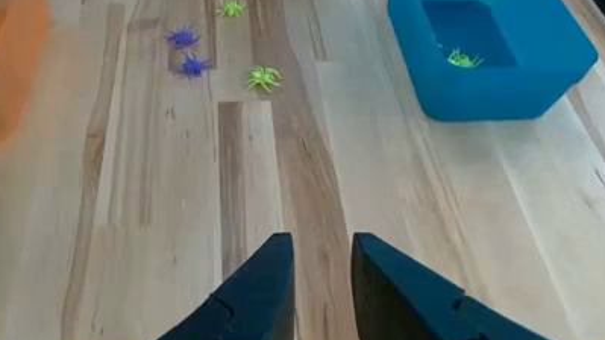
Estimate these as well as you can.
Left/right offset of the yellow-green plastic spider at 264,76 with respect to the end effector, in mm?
Roughly 28 millimetres left.
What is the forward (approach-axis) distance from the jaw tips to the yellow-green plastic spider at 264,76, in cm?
About 33.9 centimetres along the axis.
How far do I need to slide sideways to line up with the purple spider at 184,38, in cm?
10.4 centimetres left or so.
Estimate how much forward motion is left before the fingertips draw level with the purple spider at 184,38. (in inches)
Still 14.8 inches.
